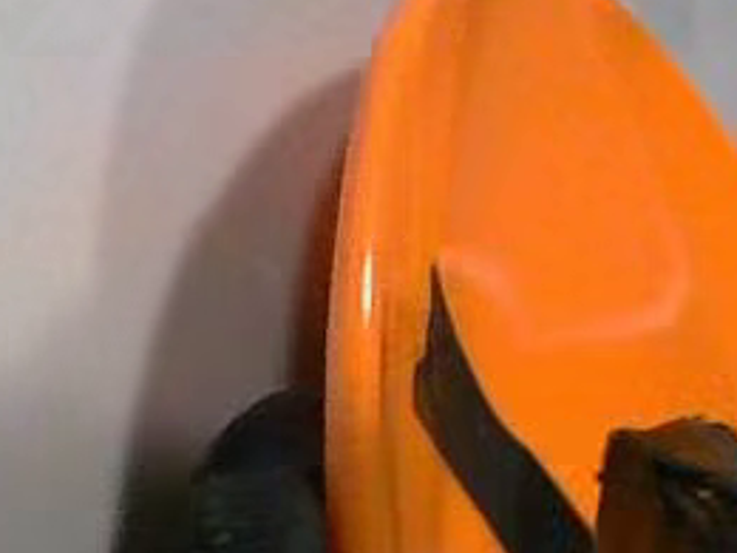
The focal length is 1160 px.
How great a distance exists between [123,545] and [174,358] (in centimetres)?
2.0

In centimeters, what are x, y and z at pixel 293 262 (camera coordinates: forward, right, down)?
(13.1, -0.8, -0.1)

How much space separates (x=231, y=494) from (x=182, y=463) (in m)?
0.026

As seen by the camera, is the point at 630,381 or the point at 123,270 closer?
the point at 123,270

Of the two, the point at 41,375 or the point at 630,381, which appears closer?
the point at 41,375

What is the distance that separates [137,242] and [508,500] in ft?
0.194

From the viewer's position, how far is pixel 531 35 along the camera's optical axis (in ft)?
0.540

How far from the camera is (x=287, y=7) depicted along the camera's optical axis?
0.147 metres

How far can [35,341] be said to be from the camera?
9.5cm

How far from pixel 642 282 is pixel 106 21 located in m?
0.124

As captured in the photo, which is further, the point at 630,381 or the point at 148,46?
the point at 630,381

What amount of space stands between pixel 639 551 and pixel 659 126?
5.34 inches

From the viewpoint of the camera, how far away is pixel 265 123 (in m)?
0.134

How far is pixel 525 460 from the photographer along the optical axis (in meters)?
0.144

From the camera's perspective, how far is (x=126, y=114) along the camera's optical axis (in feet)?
0.374

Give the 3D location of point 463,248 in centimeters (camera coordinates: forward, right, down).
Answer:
(15.9, 1.3, -0.4)

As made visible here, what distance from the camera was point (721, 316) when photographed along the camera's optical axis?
0.747 feet

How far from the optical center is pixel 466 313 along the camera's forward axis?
15.5cm

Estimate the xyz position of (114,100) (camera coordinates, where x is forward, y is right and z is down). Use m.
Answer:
(0.113, -0.024, -0.017)

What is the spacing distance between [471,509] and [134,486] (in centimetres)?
5.1

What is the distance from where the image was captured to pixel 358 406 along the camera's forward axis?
0.288 feet
